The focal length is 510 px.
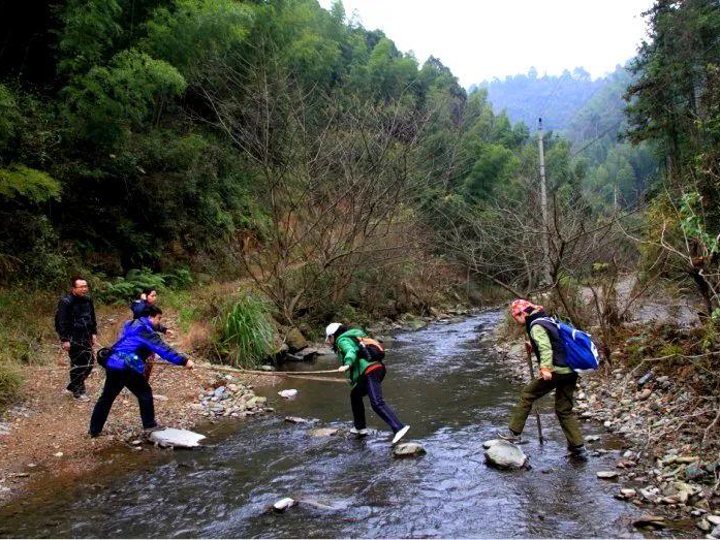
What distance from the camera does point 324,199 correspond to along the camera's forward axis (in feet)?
48.4

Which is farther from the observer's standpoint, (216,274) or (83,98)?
(216,274)

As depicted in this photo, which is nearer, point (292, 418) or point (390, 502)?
point (390, 502)

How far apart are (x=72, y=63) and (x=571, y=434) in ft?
38.3

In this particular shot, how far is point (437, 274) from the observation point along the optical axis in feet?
78.3

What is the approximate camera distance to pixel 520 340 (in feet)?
43.2

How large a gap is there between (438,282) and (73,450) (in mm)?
19497

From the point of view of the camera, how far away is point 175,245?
16.0 metres

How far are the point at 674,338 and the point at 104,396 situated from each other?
25.5 ft

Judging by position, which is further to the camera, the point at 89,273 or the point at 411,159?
the point at 411,159

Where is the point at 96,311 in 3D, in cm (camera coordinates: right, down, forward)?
(-589, 92, 1160)

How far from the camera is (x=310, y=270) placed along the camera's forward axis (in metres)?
14.8

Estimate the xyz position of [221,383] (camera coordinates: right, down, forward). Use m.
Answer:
(-2.49, 2.04, 9.29)

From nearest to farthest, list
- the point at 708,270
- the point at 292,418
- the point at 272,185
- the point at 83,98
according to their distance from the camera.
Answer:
1. the point at 708,270
2. the point at 292,418
3. the point at 83,98
4. the point at 272,185

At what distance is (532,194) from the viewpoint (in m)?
15.0

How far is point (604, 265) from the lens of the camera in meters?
9.70

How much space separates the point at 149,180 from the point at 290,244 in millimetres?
4381

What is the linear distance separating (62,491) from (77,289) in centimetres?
306

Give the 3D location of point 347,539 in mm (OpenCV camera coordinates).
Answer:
(-96, 2120, 4045)

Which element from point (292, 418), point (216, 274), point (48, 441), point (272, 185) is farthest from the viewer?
point (216, 274)

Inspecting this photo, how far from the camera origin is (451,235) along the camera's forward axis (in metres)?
15.8

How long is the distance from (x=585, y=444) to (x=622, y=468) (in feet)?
2.77

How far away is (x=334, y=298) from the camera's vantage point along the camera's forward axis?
52.5ft
